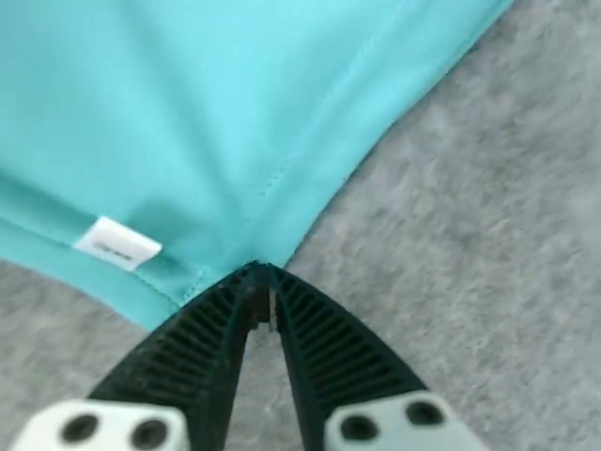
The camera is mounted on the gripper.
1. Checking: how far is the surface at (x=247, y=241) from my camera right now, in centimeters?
12.3 cm
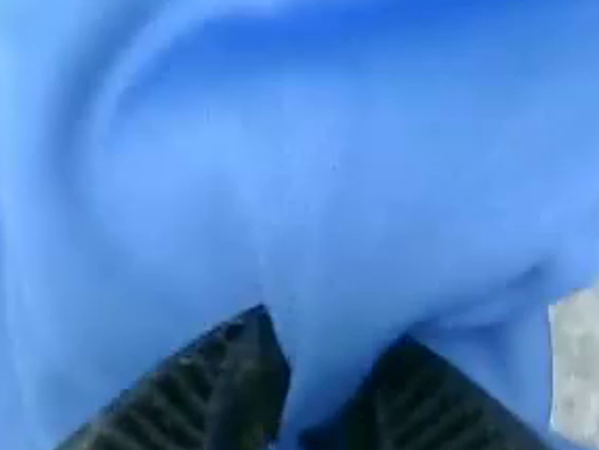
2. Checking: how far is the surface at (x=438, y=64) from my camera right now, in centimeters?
13.4 cm
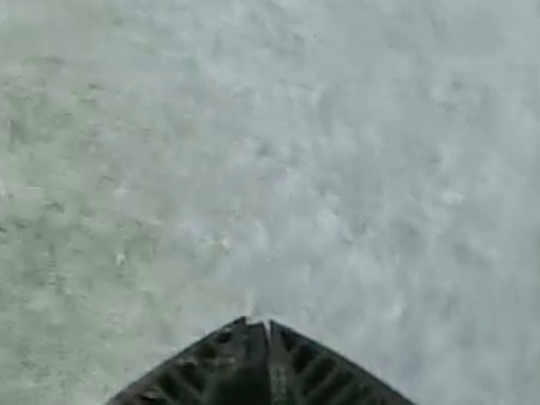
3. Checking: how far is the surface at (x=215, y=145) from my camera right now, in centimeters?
30.9 cm
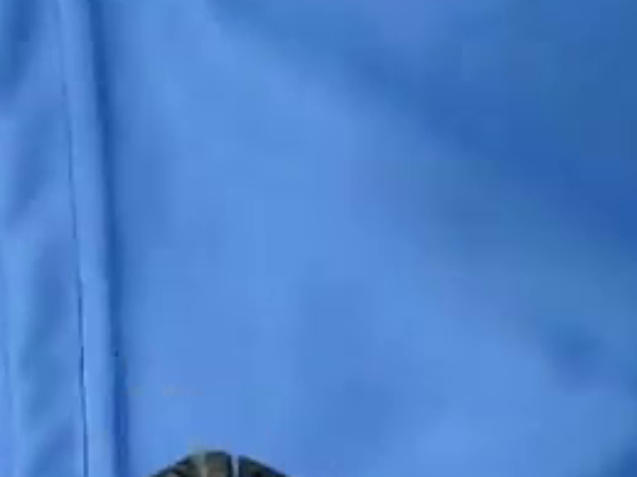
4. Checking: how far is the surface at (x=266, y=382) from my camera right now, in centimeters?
19.4 cm
